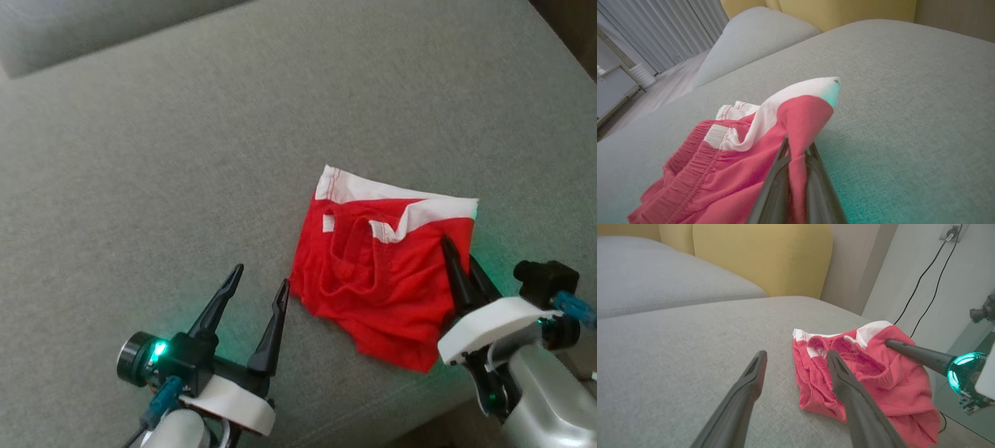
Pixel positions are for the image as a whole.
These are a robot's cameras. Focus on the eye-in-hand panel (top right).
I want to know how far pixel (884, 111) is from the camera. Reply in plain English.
Roughly 153 mm from the viewpoint.
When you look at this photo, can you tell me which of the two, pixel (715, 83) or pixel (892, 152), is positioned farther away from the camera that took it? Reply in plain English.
Pixel (715, 83), by depth.
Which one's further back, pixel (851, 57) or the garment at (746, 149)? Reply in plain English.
Pixel (851, 57) is further away.
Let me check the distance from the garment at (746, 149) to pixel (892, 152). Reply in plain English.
Roughly 122 mm.
